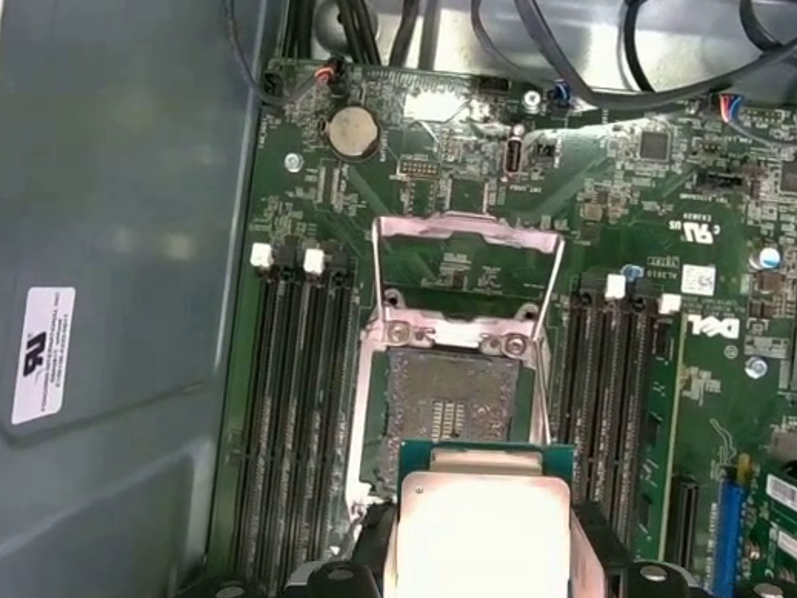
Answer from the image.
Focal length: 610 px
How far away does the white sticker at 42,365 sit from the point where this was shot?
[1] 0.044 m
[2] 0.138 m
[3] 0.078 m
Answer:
[2] 0.138 m
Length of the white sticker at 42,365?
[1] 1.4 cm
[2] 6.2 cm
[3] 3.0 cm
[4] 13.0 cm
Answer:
[3] 3.0 cm
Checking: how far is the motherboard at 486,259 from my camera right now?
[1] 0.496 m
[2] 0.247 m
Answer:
[2] 0.247 m
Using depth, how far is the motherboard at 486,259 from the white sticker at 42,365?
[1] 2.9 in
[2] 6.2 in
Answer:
[2] 6.2 in
